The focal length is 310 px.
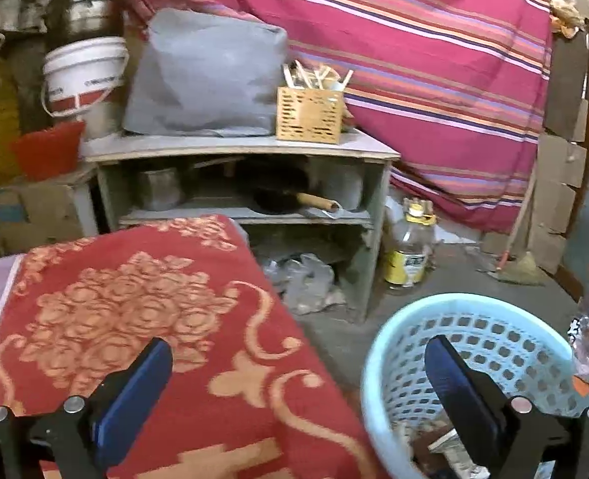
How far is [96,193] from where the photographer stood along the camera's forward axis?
2.318ft

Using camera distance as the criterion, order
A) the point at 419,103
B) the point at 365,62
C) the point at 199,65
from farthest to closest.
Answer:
the point at 419,103 → the point at 365,62 → the point at 199,65

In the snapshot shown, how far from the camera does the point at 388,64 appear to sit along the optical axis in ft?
2.977

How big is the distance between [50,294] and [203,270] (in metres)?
0.199

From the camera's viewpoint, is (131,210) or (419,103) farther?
(419,103)

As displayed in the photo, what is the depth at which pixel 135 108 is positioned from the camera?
788mm

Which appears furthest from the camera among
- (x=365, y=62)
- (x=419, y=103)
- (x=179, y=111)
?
(x=419, y=103)

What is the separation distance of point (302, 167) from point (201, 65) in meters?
0.427

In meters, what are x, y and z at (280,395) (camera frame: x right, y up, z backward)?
(-0.010, -0.114, -0.207)

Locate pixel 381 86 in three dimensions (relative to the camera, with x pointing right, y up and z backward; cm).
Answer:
(29.3, 52.7, -94.2)

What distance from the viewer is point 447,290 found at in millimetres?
1133

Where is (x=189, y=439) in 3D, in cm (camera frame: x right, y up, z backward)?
(-7.2, -13.4, -17.0)

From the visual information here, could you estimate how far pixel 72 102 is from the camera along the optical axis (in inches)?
26.87

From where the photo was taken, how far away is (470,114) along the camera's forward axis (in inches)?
39.89

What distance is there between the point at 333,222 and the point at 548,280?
129.1 cm

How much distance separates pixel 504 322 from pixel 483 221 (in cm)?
124.4

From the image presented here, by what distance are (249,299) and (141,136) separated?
2.447 ft

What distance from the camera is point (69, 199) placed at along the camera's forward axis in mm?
551

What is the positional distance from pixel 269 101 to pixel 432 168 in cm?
72.7

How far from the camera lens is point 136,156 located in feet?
2.092

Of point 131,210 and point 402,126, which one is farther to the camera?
point 402,126

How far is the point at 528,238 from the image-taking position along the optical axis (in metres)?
1.250

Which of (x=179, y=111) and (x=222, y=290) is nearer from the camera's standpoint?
(x=222, y=290)
